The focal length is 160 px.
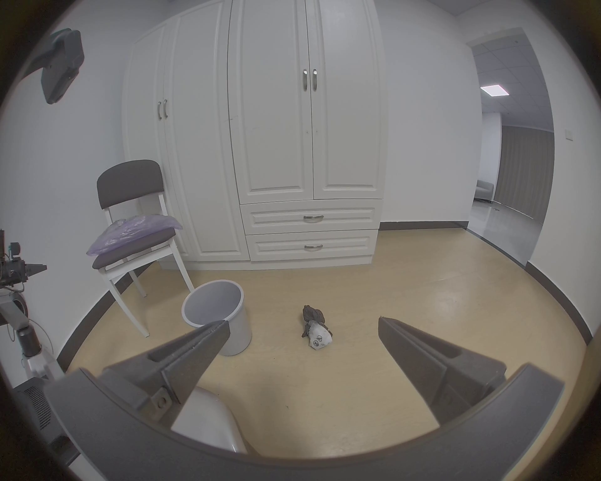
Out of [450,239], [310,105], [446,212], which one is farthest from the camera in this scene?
[446,212]

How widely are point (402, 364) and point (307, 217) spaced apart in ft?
2.772

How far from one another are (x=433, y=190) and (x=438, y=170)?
212 mm

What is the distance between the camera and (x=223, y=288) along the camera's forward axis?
606 mm

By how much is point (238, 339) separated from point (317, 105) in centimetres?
104.7

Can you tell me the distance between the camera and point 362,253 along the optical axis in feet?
3.293

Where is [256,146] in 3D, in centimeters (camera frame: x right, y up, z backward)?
(-21.6, 45.9, -70.9)

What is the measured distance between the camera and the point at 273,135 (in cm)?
68.9

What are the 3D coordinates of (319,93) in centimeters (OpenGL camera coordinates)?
(8.8, 69.1, -59.8)

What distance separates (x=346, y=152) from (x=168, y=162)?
975 millimetres

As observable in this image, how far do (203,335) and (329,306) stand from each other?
0.771 m

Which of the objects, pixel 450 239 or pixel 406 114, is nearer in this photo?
pixel 406 114

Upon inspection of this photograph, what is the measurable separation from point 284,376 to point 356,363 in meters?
0.268

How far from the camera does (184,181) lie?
760 mm

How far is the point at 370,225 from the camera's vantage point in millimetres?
916

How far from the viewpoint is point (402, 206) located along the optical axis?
1438mm

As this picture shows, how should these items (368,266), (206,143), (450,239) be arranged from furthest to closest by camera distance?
(450,239), (368,266), (206,143)

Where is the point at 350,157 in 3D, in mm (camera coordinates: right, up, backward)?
(250, 420, -744)

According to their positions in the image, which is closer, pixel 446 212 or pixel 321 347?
pixel 321 347

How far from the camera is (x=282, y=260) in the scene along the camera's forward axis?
101.9cm

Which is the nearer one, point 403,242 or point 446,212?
point 403,242

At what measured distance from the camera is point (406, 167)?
4.141ft

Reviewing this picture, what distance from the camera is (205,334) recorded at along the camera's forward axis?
0.067m
